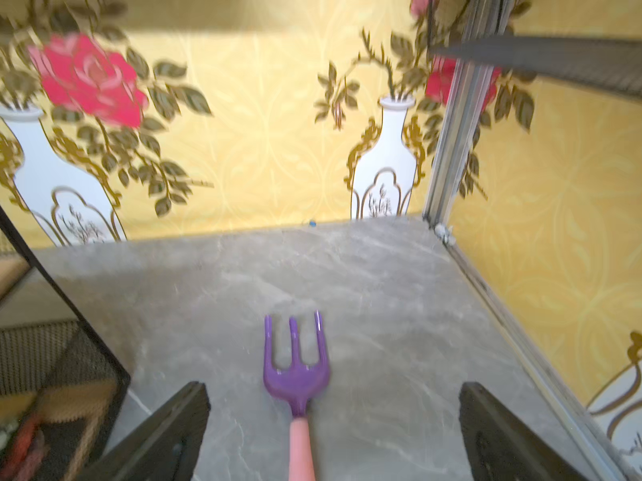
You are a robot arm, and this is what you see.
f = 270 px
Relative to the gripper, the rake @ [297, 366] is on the left.
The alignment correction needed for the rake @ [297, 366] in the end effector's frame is 3.5 centimeters left and 16.4 centimeters down.
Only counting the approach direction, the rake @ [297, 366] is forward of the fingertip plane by 14.9 centimeters.
